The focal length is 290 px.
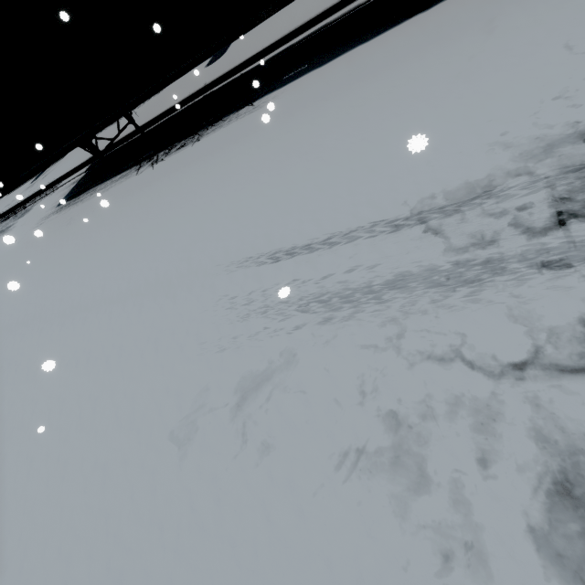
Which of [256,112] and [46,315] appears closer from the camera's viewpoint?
[46,315]

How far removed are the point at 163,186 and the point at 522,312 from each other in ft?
22.4

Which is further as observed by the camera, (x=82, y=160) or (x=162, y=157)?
(x=82, y=160)

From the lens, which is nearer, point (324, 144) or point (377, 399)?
point (377, 399)

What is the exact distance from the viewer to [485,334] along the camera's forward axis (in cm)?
187

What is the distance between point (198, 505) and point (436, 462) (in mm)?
1643

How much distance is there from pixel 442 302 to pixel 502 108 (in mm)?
2350

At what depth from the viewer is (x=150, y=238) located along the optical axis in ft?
17.0

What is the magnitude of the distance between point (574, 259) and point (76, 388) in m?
5.01

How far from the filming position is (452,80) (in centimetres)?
364

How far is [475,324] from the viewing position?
1935mm

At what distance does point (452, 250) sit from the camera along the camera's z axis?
2303 mm

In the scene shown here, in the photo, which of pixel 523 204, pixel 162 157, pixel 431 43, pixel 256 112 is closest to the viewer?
pixel 523 204

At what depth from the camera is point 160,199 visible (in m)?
6.12

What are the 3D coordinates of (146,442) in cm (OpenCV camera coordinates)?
(-131, 136, 264)

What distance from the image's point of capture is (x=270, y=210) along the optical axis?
12.8ft

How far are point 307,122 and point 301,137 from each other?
0.42 metres

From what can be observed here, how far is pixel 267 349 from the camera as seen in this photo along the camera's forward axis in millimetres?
2598

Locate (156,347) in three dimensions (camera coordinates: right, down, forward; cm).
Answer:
(-155, 63, 335)

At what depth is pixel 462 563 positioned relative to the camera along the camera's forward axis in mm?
1366

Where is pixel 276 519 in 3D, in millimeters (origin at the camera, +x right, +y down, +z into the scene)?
(-99, 1408, 1813)

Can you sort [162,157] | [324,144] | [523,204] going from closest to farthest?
1. [523,204]
2. [324,144]
3. [162,157]

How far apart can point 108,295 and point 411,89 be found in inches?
213
